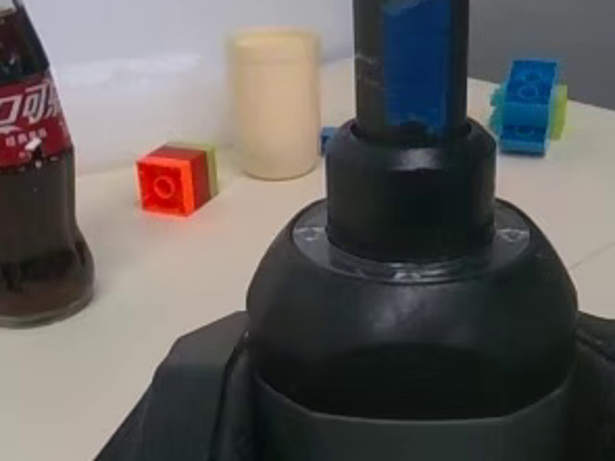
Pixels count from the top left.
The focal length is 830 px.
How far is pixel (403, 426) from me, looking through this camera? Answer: 72 mm.
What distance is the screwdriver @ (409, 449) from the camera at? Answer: 73 mm.
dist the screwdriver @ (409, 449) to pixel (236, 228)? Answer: 410 mm.
